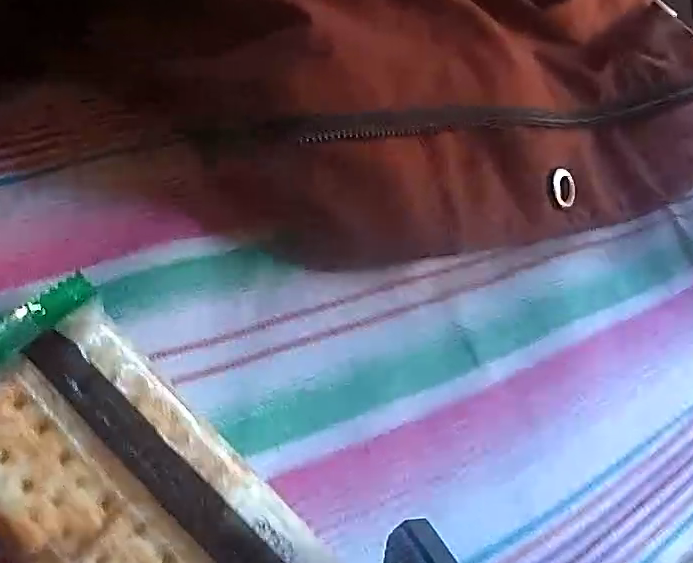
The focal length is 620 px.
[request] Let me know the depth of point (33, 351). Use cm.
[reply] 11
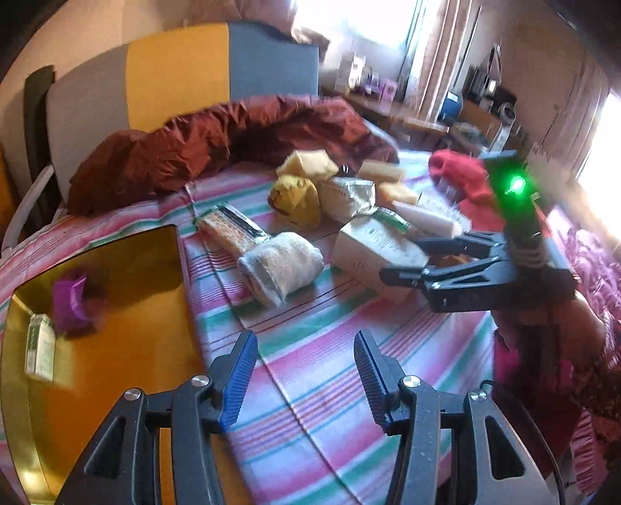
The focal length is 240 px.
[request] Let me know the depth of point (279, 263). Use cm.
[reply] 21
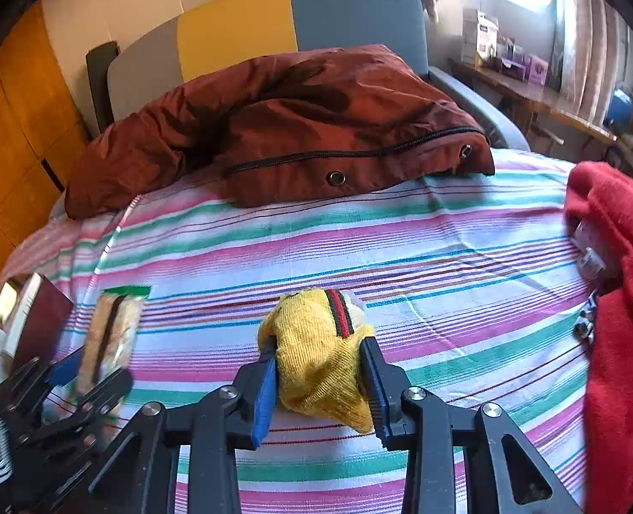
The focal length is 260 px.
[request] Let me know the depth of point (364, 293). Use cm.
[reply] 17
